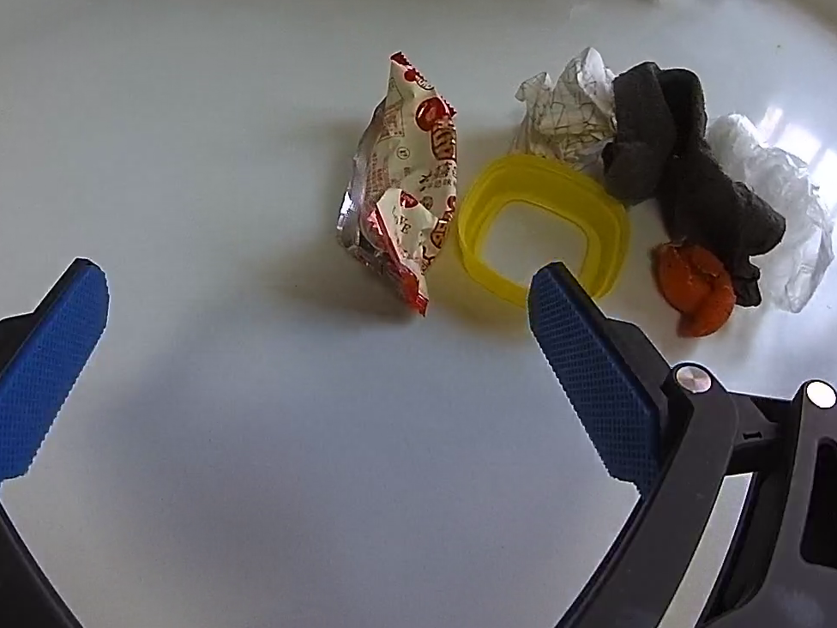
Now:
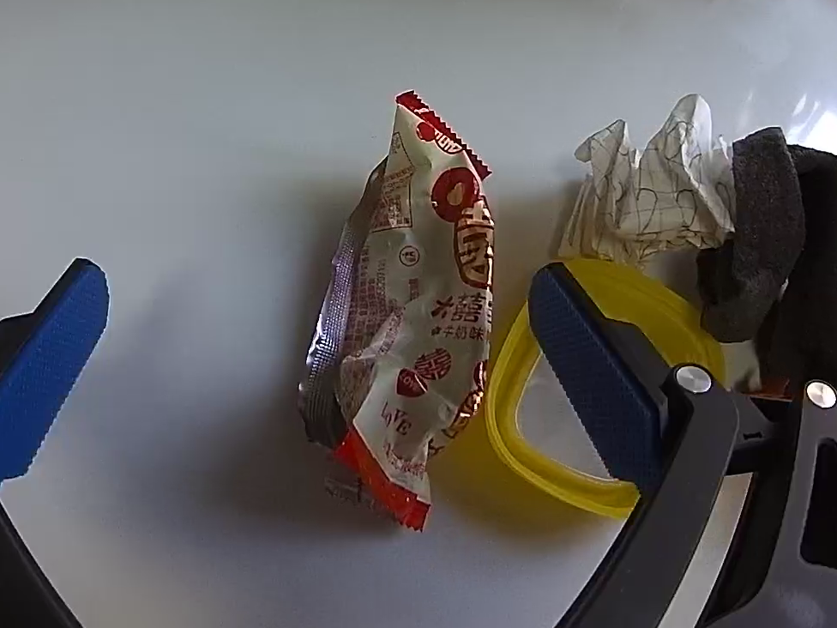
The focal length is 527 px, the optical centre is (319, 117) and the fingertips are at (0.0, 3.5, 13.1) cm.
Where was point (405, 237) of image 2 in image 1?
[399, 142]
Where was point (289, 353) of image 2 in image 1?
[320, 221]
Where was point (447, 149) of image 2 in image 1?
[424, 87]
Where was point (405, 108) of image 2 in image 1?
[396, 62]
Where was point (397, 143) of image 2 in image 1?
[392, 85]
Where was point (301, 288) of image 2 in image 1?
[325, 186]
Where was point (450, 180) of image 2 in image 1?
[427, 106]
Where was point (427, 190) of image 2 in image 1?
[412, 113]
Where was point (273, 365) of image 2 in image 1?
[309, 228]
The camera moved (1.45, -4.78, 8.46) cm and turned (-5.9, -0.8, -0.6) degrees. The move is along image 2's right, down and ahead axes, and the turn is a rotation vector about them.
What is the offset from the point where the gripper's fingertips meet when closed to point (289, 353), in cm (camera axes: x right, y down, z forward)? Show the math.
In image 1: (320, 221)
Lens distortion: too large to triangulate
Depth ≈ 13.9 cm
Right of the camera ≈ -0.9 cm
Down from the camera ≈ 6.7 cm
Offset = (right, down, depth) - fingertips = (-0.9, 6.7, 13.9) - (0.0, 3.5, 13.1) = (-0.9, 3.2, 0.8) cm
Would closing now pinch that exact spot? no
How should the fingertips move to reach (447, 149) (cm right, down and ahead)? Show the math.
In image 1: (424, 87)
Lens distortion: small
Corrected for the turn = (424, 87) rotated by (5.9, 0.8, 0.6) degrees = (433, 33)
Disparity in y = 33 - 149 = -116 px
Pixels from centre = 33 - 117 = -84 px
Depth = (focal length * move down - pixels from centre * move ahead) / disparity = (527 * (-4.78) - (-84) * 8.46) / (-116) = (-2519.06 - (-710.64)) / (-116) = -1808.42 / (-116) = 15.6 cm
Right of the camera = (x - centre x) * depth / focal length = (447 - 319) * 15.6 / 527 = 3.8 cm
Down from the camera = (y - centre y) * depth / focal length = (149 - 117) * 15.6 / 527 = 0.9 cm
Offset = (right, down, depth) - fingertips = (3.8, 0.9, 15.6) - (0.0, 3.5, 13.1) = (3.8, -2.6, 2.5) cm
Would closing now pinch that exact spot? no
